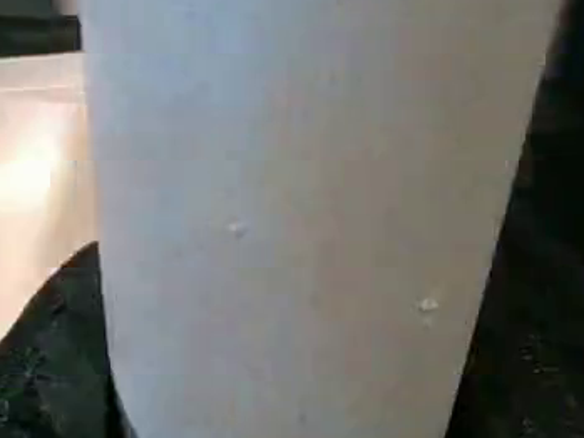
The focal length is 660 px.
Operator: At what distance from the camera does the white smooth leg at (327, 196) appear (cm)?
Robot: 5.3
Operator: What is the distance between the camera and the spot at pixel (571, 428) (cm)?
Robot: 6.2
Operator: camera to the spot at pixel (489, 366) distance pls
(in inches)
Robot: 2.7
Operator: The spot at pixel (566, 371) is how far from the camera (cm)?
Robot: 6.7
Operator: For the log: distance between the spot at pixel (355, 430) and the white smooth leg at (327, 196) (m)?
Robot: 0.024
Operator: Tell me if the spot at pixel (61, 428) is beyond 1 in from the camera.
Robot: yes
